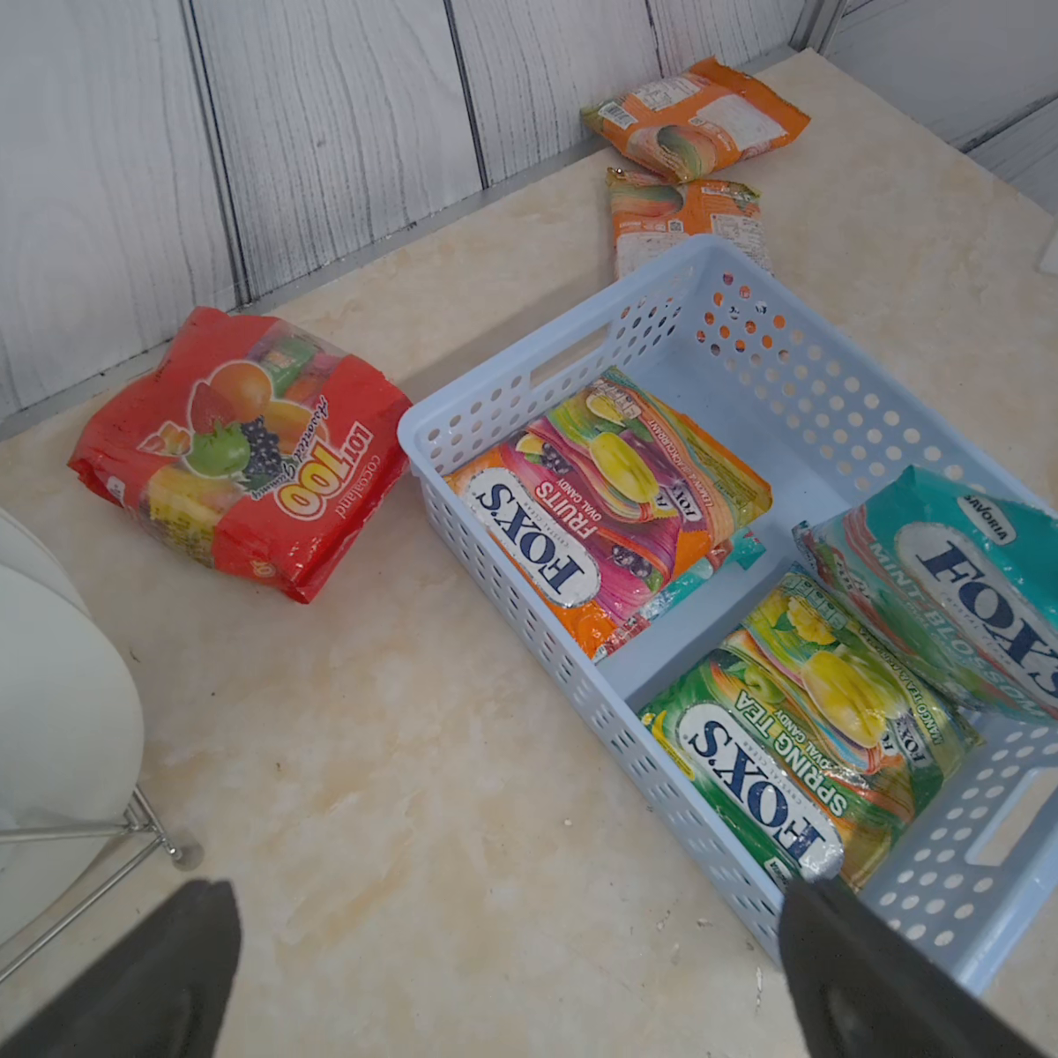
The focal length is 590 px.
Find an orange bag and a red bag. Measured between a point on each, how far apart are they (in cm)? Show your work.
Orange bag: at (661, 211), depth ≈ 47.4 cm
Red bag: at (244, 450), depth ≈ 33.4 cm
Gap across the image ≈ 34.3 cm
Depth gap = 47.4 - 33.4 = 14.0 cm
Distance = sqrt(gap across the image^2 + depth gap^2) = sqrt(34.3^2 + 14.0^2) = 37.0 cm
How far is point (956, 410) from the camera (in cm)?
43.8
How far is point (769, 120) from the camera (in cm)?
51.8
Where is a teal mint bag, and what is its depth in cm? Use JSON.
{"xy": [956, 570], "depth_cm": 23.5}
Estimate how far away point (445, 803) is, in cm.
30.9
